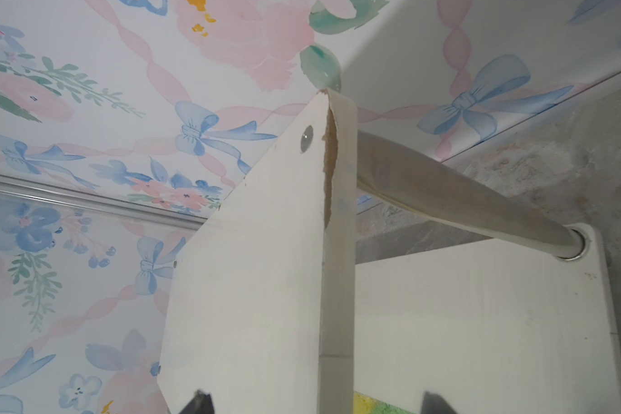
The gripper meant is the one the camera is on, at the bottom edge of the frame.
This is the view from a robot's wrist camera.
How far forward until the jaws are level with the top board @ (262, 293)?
Depth-wise, along the approach, the top board @ (262, 293) lies in front of the fingers by 3 in.
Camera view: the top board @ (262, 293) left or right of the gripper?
With the gripper as reference, the top board @ (262, 293) sits to the left.
